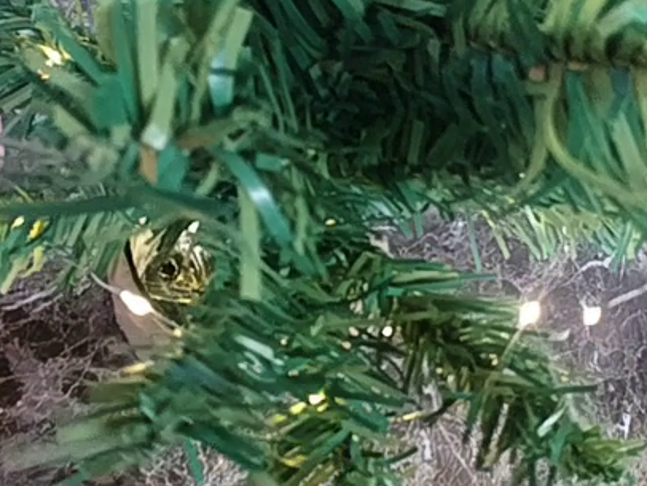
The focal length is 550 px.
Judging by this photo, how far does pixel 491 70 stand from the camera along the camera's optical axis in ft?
0.236

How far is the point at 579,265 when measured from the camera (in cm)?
39.5

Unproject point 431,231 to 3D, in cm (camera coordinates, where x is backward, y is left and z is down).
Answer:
(-33.9, -6.7, -0.7)

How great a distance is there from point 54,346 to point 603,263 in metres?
0.399

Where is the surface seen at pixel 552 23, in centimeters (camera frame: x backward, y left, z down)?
(-5.9, -2.8, -2.7)

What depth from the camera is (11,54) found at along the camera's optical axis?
0.128 meters

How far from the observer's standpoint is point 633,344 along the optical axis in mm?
380

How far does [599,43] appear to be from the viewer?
0.056 m

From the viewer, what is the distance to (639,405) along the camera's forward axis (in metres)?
0.351

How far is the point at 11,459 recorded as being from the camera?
0.592ft

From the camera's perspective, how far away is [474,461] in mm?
274

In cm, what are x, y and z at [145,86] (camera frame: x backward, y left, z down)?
(-5.7, 2.0, -1.7)

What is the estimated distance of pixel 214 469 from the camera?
21.6cm
